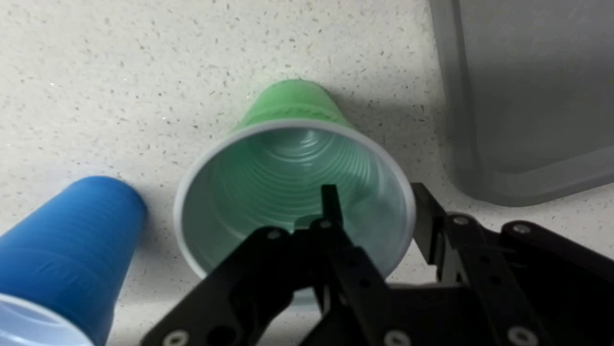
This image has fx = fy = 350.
- Report the point-to-point distance between the spot at pixel (8, 129) and the tabletop @ (143, 86).
1) 4.9 cm
2) 9.8 cm
- 2
- Report the point-to-point distance between the tapered green plastic cup @ (288, 173) and the spot at pixel (564, 82).
1) 13.6 cm
2) 19.4 cm
3) 39.0 cm
4) 27.5 cm
- 2
- Report the point-to-point distance between the spot at pixel (303, 196) and the spot at pixel (101, 313).
1) 5.6 cm
2) 59.1 cm
3) 12.3 cm
4) 27.0 cm
- 3
- Report the point-to-point distance between the spot at pixel (427, 107) and the spot at pixel (176, 82).
1) 16.7 cm
2) 33.0 cm
- 1
- Is the tapered green plastic cup @ (288, 173) less than 15 cm out from the lens?
1) No
2) Yes
- 1
- So how far away from us is the tabletop @ (143, 86) in this picture?
1) 2.1 cm
2) 4.6 cm
3) 22.3 cm
4) 10.2 cm
- 3
